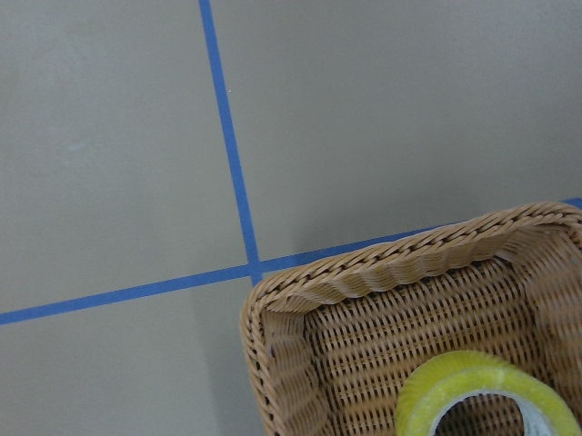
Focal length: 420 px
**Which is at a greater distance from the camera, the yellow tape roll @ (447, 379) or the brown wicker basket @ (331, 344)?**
The brown wicker basket.

